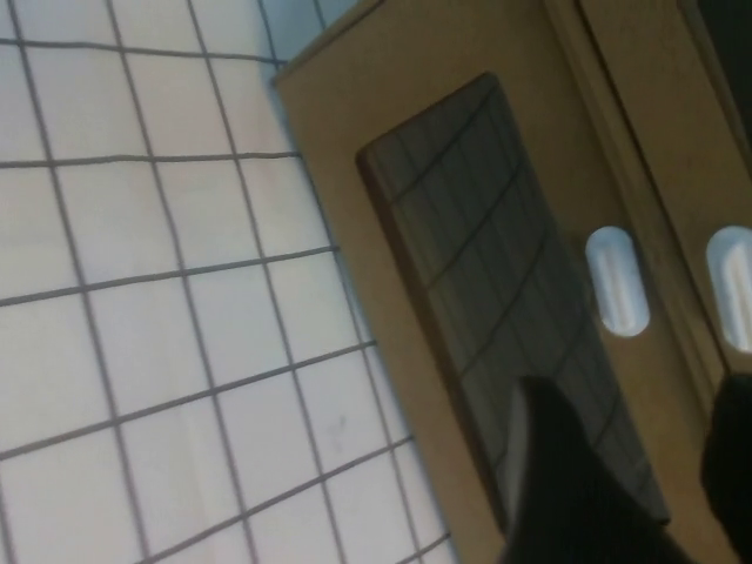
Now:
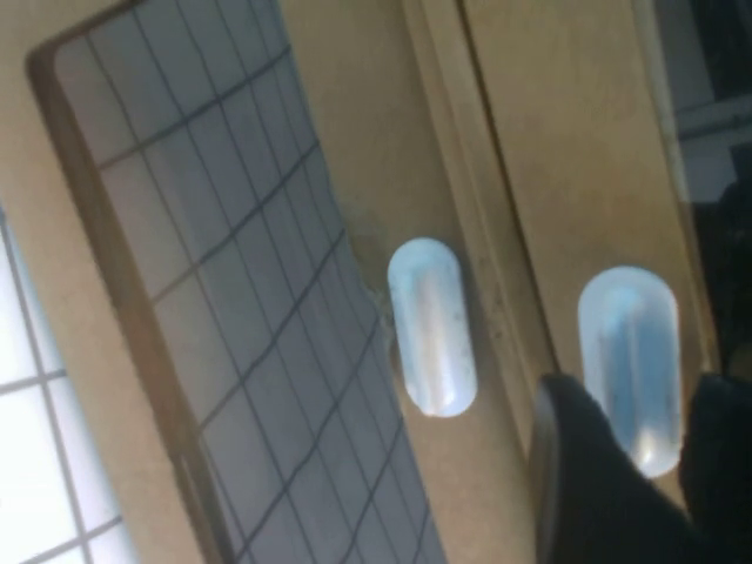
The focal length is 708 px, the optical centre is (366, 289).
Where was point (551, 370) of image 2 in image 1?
[695, 296]
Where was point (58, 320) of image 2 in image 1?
[372, 306]
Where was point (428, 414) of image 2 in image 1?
[618, 335]
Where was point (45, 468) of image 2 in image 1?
[370, 398]
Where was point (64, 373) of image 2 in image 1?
[374, 342]
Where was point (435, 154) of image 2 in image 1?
[610, 176]
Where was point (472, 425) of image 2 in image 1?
[648, 340]
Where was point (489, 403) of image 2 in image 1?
[658, 325]
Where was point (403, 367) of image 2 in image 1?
[600, 307]
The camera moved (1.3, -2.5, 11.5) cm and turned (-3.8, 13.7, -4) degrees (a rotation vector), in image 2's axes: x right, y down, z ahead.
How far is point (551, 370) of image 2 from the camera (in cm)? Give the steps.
Match in image 1: (695, 296)
Lens distortion: small
Corrected for the turn = (695, 296) rotated by (3.8, -13.7, 4) degrees = (507, 266)
Parallax in y = 266 - 370 = -104 px
Pixels from centre = 266 - 289 = -23 px
Depth = (focal length * move down - pixels from centre * move ahead) / parallax = (708 * (-2.5) - (-23) * 11.5) / (-104) = (-1770 - (-264.5)) / (-104) = -1505.5 / (-104) = 14.5 cm
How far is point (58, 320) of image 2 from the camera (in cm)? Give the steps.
Match in image 1: (372, 306)
Lens distortion: small
Corrected for the turn = (372, 306) rotated by (3.8, -13.7, 4) degrees = (200, 253)
Parallax in x = 200 - 58 = 142 px
Pixels from centre = 200 - 366 = -166 px
Depth = (focal length * move right - pixels from centre * move ahead) / parallax = (708 * 1.3 - (-166) * 11.5) / 142 = (920.4 - (-1909)) / 142 = 2829.4 / 142 = 19.9 cm
